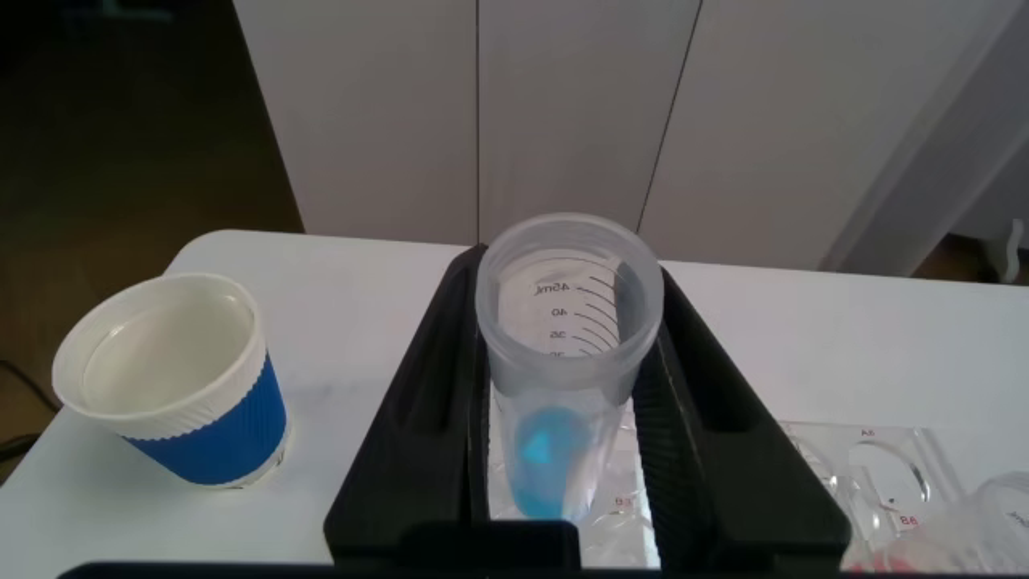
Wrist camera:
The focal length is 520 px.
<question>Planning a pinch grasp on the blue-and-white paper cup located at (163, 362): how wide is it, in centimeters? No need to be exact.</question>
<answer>10 centimeters</answer>
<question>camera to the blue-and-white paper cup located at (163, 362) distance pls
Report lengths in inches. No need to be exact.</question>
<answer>8 inches</answer>
